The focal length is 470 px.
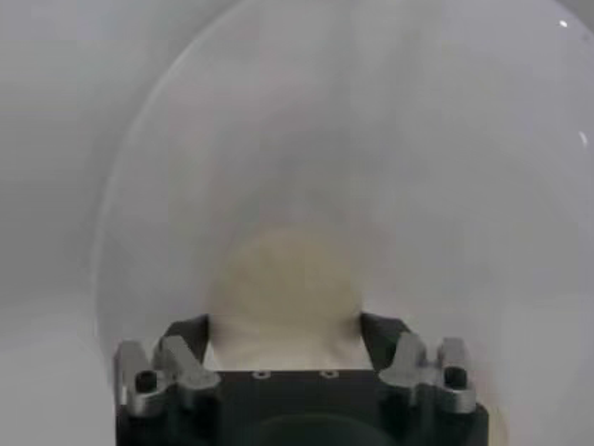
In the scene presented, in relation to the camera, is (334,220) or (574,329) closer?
(334,220)

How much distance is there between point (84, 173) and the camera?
21.2 cm

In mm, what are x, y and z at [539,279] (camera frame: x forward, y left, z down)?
(275, -137, 32)

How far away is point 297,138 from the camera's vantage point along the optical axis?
0.762 feet

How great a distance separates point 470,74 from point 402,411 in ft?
0.582

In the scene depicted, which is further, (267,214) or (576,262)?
(576,262)

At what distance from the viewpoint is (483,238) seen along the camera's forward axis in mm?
265

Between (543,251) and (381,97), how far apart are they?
12.9cm

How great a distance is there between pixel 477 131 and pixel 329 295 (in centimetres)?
11.9

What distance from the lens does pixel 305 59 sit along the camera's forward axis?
22.4cm

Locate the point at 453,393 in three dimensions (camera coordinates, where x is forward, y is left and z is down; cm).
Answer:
(14.9, -4.8, 5.3)

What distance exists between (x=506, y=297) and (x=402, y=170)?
0.315ft

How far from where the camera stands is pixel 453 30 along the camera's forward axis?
23.7cm

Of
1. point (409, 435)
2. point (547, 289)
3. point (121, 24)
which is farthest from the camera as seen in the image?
point (547, 289)

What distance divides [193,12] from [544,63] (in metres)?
0.182

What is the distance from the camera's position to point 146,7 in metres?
0.214

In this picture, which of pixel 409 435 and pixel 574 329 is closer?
pixel 409 435

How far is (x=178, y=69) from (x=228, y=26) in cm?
3.0

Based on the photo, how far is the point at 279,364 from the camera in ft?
0.744

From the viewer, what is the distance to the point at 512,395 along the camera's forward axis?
27.9 centimetres

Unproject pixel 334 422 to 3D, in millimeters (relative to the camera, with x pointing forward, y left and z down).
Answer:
(133, -10, 56)

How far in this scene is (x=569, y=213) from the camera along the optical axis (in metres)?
0.273

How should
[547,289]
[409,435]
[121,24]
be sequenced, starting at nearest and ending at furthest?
[409,435]
[121,24]
[547,289]
